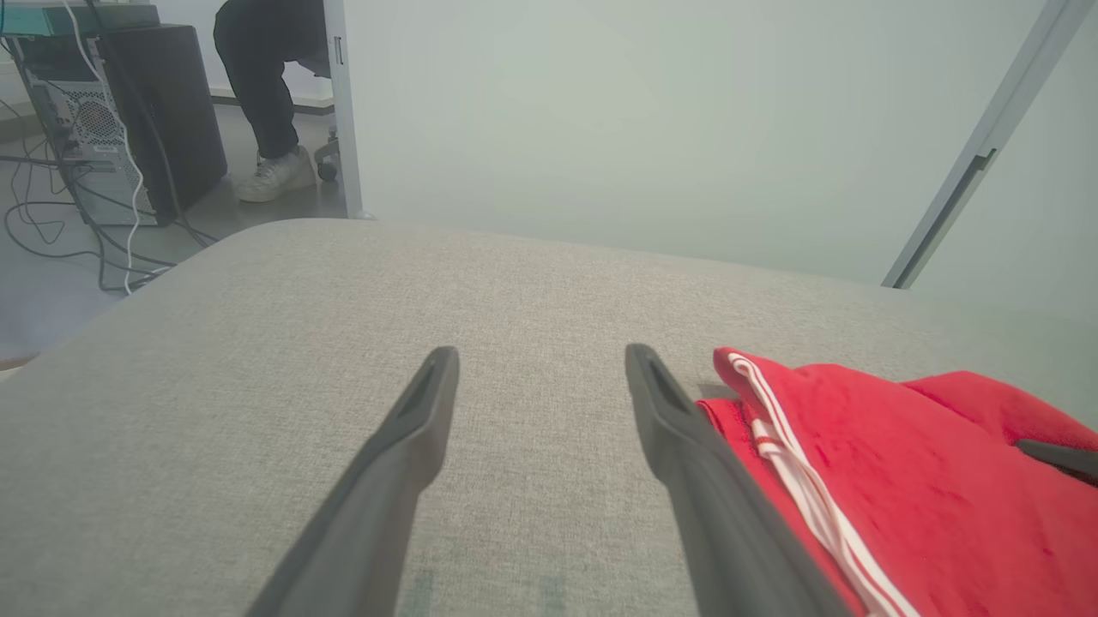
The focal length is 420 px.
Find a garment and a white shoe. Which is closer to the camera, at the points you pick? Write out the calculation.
Garment: at (944, 525), depth ≈ 19.0 cm
White shoe: at (284, 174), depth ≈ 143.0 cm
Compare the depths: 19.0 < 143.0
Closer: garment
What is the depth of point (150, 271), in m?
0.944
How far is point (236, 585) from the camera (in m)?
0.146
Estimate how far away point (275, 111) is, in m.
1.275
